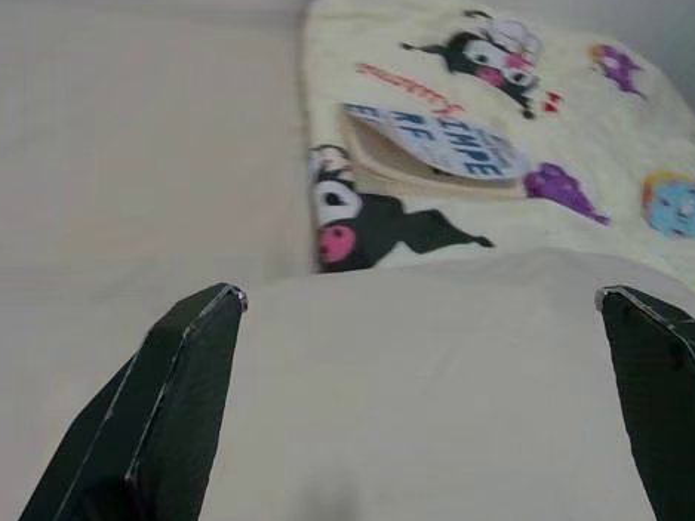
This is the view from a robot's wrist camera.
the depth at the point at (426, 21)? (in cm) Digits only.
87.9

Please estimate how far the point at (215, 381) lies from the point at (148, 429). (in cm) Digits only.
2.6

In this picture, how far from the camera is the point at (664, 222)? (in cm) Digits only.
74.3

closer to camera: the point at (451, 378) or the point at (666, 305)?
point at (666, 305)

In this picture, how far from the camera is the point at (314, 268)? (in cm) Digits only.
57.4

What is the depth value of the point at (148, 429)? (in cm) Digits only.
7.4

